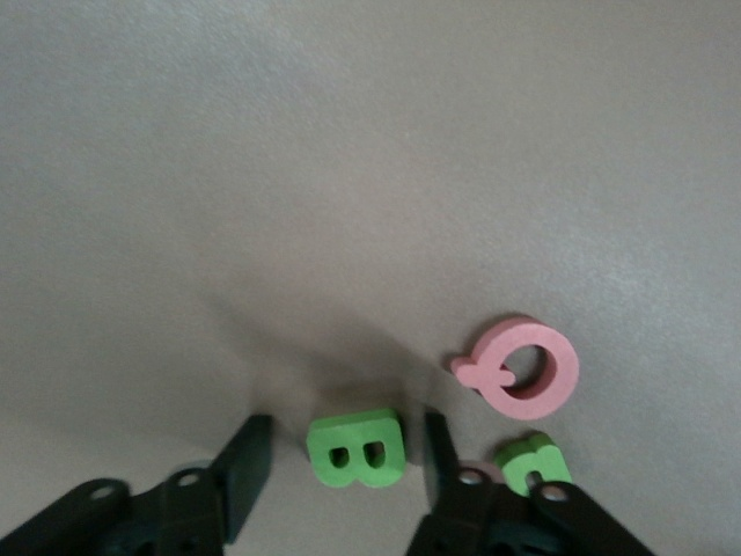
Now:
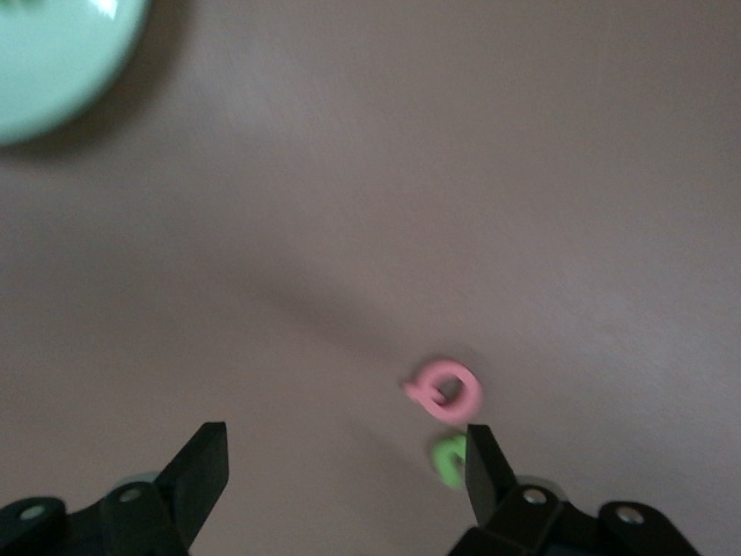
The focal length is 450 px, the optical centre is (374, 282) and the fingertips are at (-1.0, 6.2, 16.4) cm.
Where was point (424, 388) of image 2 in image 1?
[486, 366]
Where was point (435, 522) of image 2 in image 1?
out of view
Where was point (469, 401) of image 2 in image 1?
[559, 385]
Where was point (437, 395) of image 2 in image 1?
[506, 377]
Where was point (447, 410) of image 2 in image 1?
[523, 401]
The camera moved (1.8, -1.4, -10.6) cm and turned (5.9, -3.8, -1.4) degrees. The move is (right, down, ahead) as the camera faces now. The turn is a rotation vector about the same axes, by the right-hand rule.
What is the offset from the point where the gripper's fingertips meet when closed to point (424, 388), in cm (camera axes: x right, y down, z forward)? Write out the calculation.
Same point in image 1: (486, 366)
Lens distortion: small
With the camera's turn undone = (486, 366) rotated by (-5.9, 3.8, 1.4) degrees = (519, 420)
Disparity in x = 519 − 424 = 95 px
Pixels from centre = 519 − 374 = 145 px
Depth = (focal length × move right − pixels from centre × move ahead) ÷ disparity = (450 × 1.8 − 145 × (-10.6)) ÷ 95 = (810 − (-1537)) ÷ 95 = 2347 ÷ 95 = 24.7 cm
Right of the camera = (x − centre x) × depth ÷ focal length = (424 − 374) × 24.7 ÷ 450 = 2.7 cm
Down from the camera = (y − centre y) × depth ÷ focal length = (388 − 282) × 24.7 ÷ 450 = 5.8 cm
Offset = (right, down, depth) − fingertips = (2.7, 5.8, 24.7) − (-1.0, 6.2, 16.4) = (3.7, -0.4, 8.3) cm
Between the fingers? no
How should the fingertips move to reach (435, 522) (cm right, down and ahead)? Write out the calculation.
Same point in image 1: out of view, so can't triangulate
Estimated depth ≈ 25.6 cm
Right of the camera = (x − centre x) × depth ÷ focal length = (435 − 374) × 25.6 ÷ 450 = 3.5 cm
Down from the camera = (y − centre y) × depth ÷ focal length = (522 − 282) × 25.6 ÷ 450 = 13.7 cm
Offset = (right, down, depth) − fingertips = (3.5, 13.7, 25.6) − (-1.0, 6.2, 16.4) = (4.5, 7.5, 9.2) cm
Between the fingers? no
